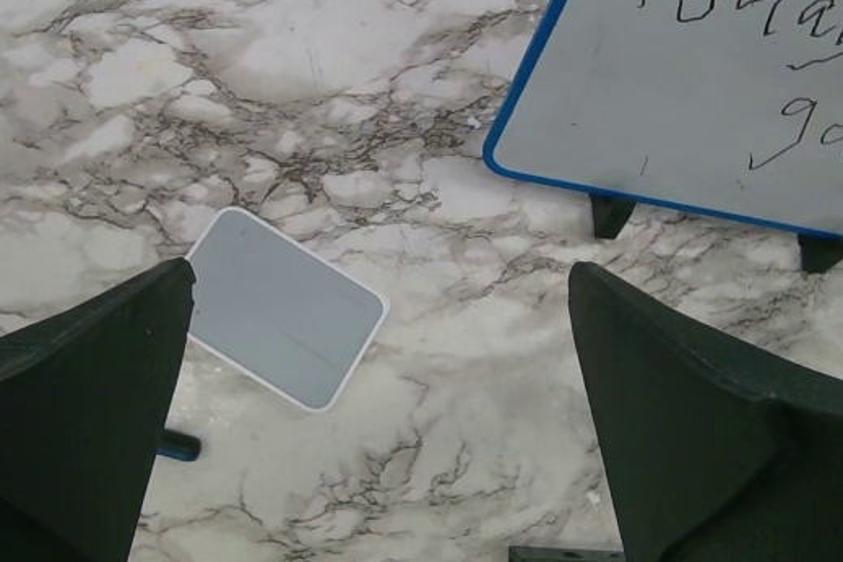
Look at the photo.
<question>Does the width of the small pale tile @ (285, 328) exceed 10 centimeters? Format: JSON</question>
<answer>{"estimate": false}</answer>
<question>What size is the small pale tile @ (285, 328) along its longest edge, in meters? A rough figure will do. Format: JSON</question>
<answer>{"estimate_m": 0.10}</answer>
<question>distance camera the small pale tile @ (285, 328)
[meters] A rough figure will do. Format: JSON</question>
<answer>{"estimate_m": 0.32}</answer>
